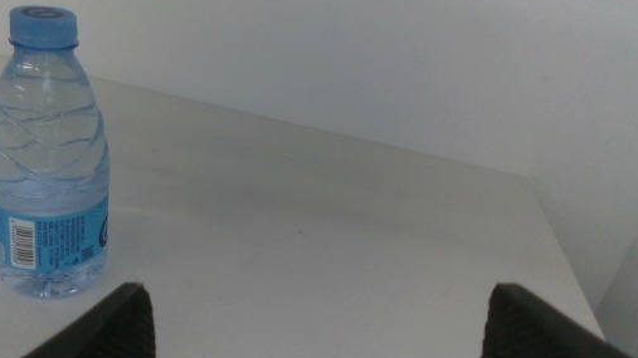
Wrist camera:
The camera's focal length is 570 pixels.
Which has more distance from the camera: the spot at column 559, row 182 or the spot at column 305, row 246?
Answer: The spot at column 559, row 182
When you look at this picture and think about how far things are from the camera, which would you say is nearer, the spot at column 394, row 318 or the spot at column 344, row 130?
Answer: The spot at column 394, row 318
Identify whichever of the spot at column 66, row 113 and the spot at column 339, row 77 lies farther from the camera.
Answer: The spot at column 339, row 77
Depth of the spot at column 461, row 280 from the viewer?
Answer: ~45.4 cm
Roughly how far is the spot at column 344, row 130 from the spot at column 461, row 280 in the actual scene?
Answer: ~26.1 cm
